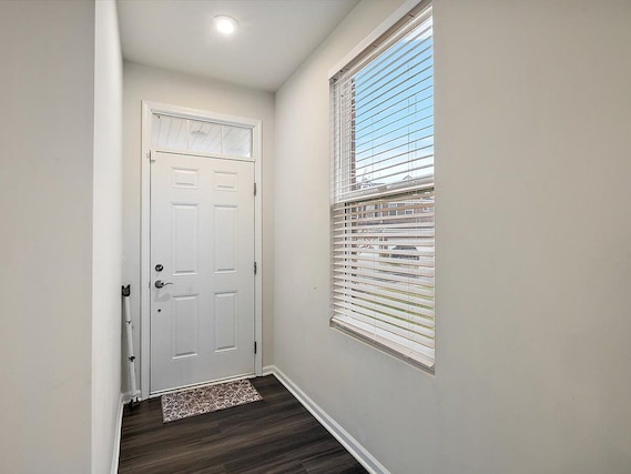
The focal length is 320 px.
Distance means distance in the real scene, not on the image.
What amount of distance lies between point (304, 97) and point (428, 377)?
7.18 ft

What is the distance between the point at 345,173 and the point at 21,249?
171cm

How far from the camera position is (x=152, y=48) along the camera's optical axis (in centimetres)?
240

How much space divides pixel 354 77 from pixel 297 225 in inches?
46.8

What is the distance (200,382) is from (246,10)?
2.92 metres

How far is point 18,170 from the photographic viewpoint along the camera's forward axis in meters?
0.89

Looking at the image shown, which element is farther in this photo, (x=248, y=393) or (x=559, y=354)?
(x=248, y=393)

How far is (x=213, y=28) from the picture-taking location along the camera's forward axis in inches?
86.0

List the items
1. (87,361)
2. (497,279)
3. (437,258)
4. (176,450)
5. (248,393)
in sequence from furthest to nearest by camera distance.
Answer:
(248,393) → (176,450) → (437,258) → (497,279) → (87,361)

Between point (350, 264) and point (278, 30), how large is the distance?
170 centimetres

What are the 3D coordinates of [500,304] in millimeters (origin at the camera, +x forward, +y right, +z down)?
(1215, 678, 248)

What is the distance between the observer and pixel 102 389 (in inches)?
50.3

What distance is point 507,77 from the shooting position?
1.20 m

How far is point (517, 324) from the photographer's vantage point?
116 centimetres

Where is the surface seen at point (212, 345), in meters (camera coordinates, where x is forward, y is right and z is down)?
(2.90, -0.95, 1.00)

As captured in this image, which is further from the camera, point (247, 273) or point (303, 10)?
point (247, 273)

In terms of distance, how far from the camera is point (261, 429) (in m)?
2.24

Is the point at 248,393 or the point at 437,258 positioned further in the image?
the point at 248,393

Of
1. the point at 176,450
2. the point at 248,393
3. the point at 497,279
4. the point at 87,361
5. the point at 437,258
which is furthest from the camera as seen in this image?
the point at 248,393

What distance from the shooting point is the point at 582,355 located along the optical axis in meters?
0.99

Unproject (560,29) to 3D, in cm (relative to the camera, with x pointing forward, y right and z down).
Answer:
(105, 77, -65)

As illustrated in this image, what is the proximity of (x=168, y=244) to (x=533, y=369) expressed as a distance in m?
2.60

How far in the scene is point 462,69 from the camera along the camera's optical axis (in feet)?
4.47
